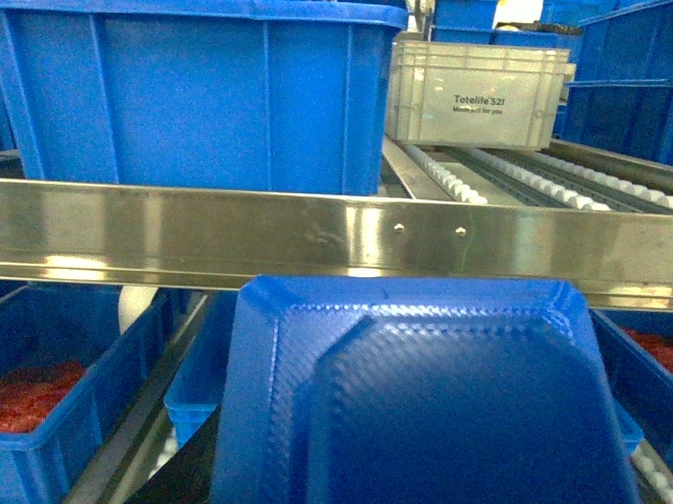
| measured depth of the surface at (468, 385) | 64 millimeters |
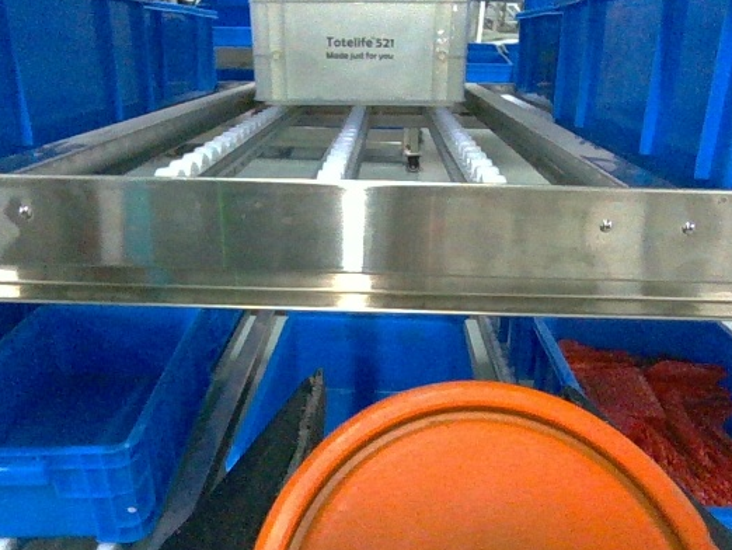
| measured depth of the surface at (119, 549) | 758 millimeters |
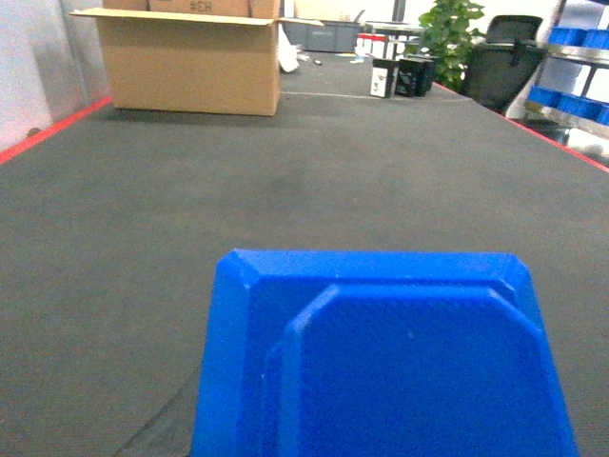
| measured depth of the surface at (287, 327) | 63 millimeters |
